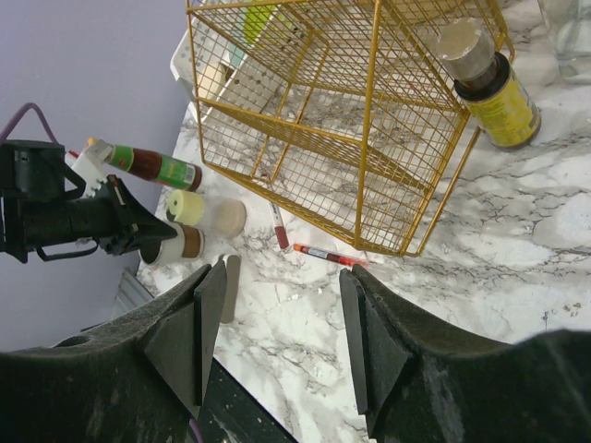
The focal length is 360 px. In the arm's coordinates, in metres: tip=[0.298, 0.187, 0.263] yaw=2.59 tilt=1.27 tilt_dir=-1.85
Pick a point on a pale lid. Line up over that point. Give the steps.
Pale lid: at (464, 50)
Going straight down, the gripper lands at: (474, 303)
Offset right in the picture ≈ 0.062 m (measured parallel to the ground, though from here the point appears left of the landing spot)
Offset up in the picture ≈ 0.136 m
Picture right, in the arm's axes = (cos(yaw), sin(yaw)) = (cos(2.59), sin(2.59)) = (-0.852, 0.524)
Picture up, in the arm's axes = (-sin(yaw), cos(yaw)) = (-0.524, -0.852)
Move = offset right × picture right + offset up × picture up = 0.062 × (-0.852, 0.524) + 0.136 × (-0.524, -0.852) = (-0.124, -0.083) m
Target = tip + move = (0.298, 0.187) + (-0.124, -0.083) = (0.174, 0.104) m
Distance to move = √((-0.124)² + (-0.083)²) = 0.149 m
Already lined up (within 0.02 m)? 0.149 ≥ 0.02, so no
